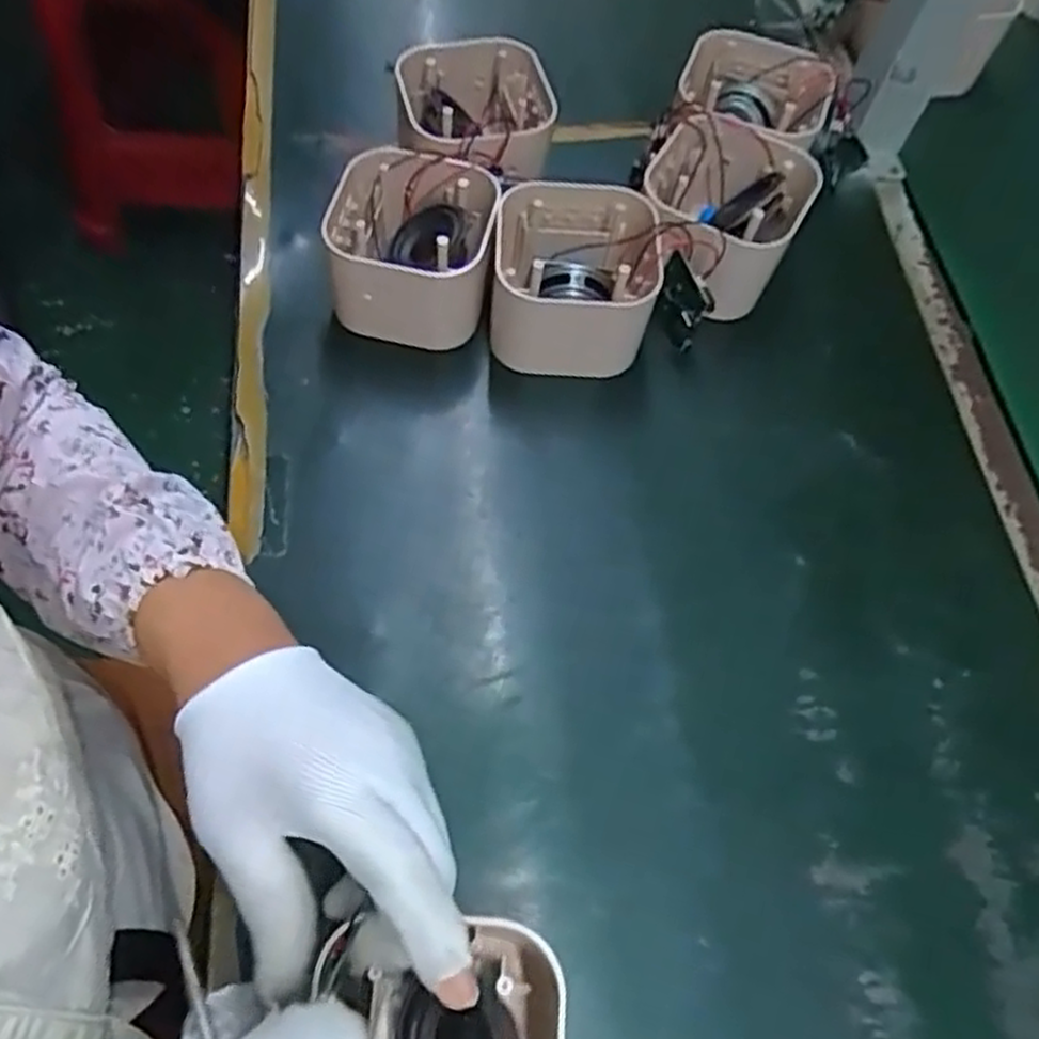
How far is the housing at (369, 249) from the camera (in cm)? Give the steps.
Edge pixels: (412, 151), (412, 348)
Actual size: about 11.4 cm
Size in pixels = 348 - 151 = 197 px
Focal length: about 850 px
Distance from the camera = focal length * actual size / size in pixels = 850 * 11.4 / 197 = 49.2 cm
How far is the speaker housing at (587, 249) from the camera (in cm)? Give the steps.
Edge pixels: (577, 182), (577, 378)
Actual size: about 11.1 cm
Size in pixels = 378 - 182 = 196 px
Distance from the camera = focal length * actual size / size in pixels = 850 * 11.1 / 196 = 48.1 cm
